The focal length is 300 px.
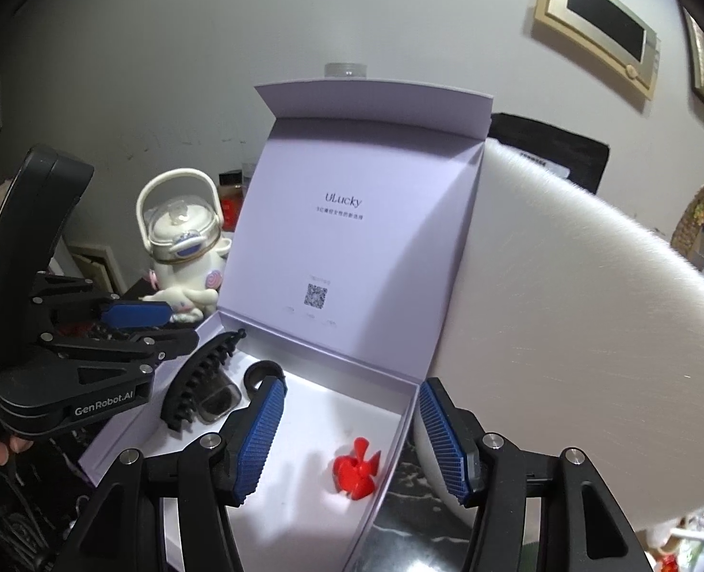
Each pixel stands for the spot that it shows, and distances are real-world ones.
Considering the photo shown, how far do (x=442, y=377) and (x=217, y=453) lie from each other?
0.18m

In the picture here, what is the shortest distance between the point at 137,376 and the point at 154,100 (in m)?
0.63

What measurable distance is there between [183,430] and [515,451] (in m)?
0.28

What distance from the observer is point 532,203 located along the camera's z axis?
0.11m

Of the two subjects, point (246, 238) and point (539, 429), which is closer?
point (539, 429)

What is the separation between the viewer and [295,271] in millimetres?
267

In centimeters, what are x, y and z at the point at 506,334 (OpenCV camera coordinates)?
(8.4, 2.5, 14.3)

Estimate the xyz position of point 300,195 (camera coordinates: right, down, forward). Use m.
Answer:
(-0.050, -0.087, 0.271)

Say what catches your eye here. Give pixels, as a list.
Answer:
- grey wall [119,98]
- smoky clear case [219,401]

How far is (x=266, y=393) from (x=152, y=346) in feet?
0.27

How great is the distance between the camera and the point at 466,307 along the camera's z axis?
7.37 inches

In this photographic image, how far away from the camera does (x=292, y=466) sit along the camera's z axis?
217mm

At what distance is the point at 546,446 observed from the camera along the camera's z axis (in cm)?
11.6

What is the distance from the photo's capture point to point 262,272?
0.28m

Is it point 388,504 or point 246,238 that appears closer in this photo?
point 388,504

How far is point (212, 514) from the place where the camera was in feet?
0.15

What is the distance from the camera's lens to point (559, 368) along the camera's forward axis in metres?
0.11

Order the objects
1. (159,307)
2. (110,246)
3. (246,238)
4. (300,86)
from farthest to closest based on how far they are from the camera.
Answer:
(110,246), (246,238), (300,86), (159,307)
